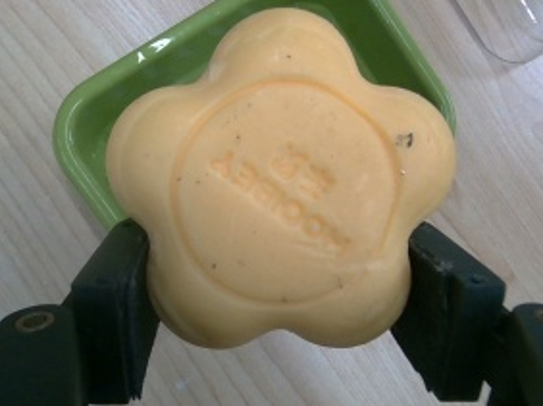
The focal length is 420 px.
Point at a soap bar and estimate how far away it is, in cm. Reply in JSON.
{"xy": [278, 160], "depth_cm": 6.7}
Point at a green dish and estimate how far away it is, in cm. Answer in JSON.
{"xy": [168, 62], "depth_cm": 14.1}
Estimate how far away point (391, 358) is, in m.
0.182
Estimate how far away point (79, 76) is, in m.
0.166
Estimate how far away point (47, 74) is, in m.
0.165
